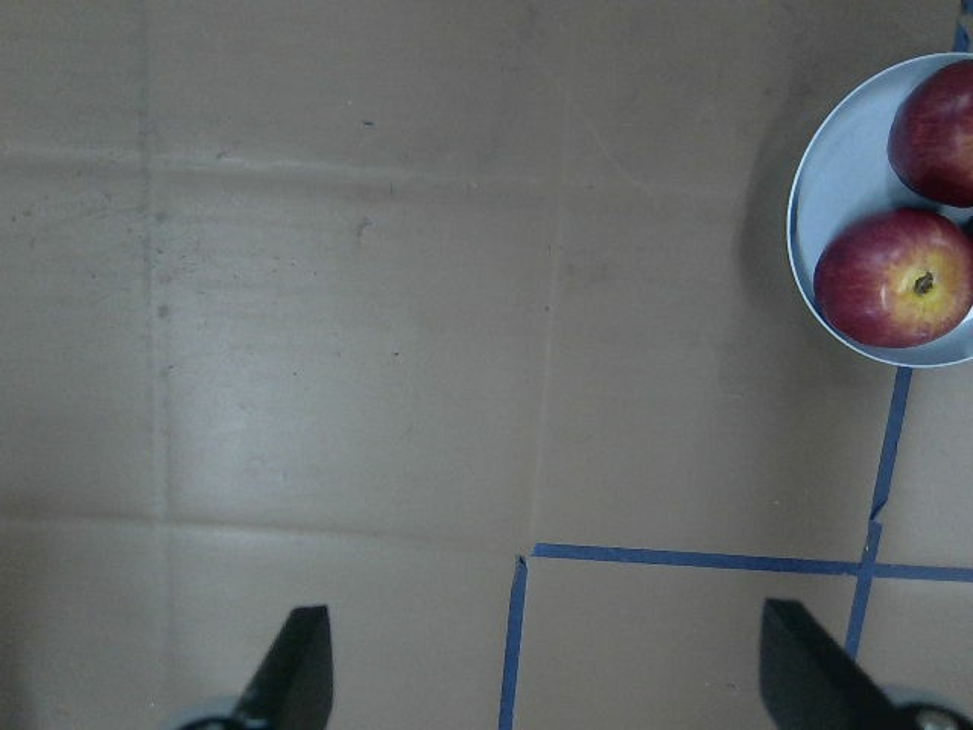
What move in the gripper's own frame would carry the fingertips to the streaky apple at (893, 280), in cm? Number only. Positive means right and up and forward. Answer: 20.2, 8.1, 22.8
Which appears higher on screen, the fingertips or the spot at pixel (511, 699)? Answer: the fingertips
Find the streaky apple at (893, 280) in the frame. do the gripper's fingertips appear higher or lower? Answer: lower
